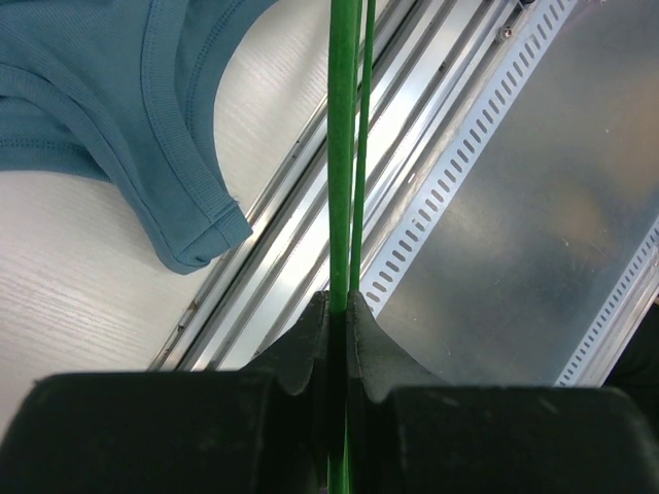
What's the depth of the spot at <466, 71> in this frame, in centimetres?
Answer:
35.0
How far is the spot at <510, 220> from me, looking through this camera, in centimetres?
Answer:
42.4
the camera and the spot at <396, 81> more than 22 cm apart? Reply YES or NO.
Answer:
YES
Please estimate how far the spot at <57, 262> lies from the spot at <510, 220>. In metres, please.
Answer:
0.401
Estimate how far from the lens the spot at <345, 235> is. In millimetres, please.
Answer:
114
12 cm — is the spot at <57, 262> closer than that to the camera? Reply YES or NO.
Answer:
NO
